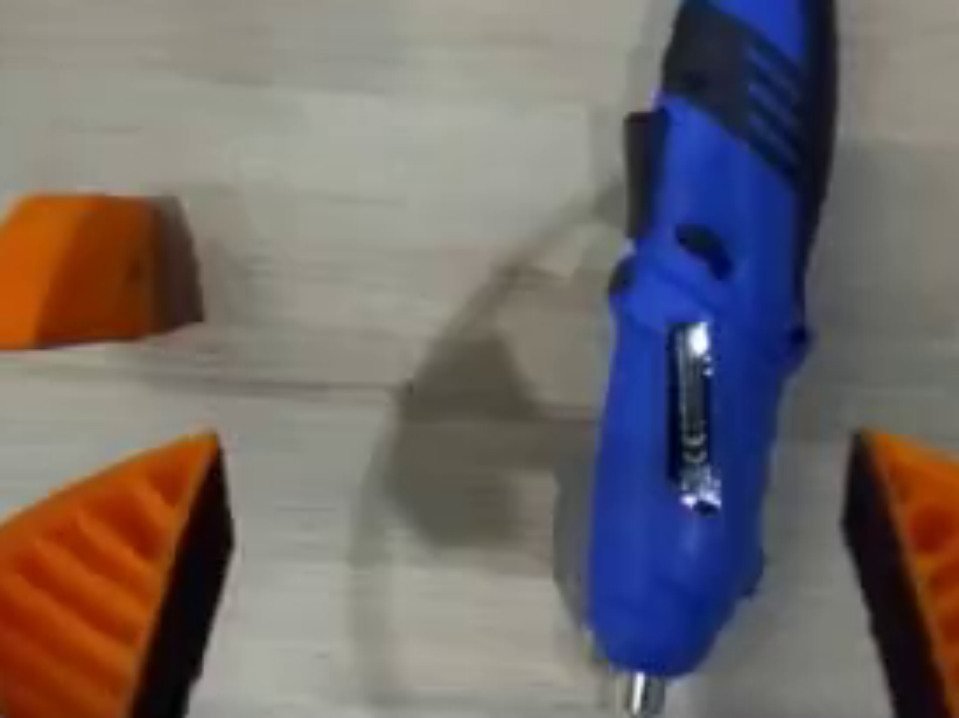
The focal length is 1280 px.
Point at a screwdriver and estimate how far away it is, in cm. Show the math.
Location: (708, 316)
Edge pixels: (610, 315), (808, 342)
Size in the image = √((808 - 610)² + (342 - 315)²) = 200 px
Physical size ≈ 5.3 cm
Distance from the camera = focal length · physical size / size in the image = 1280 · 5.3 / 200 = 33.9 cm
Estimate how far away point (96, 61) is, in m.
0.37
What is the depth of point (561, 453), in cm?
37.3
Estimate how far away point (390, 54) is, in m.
0.37
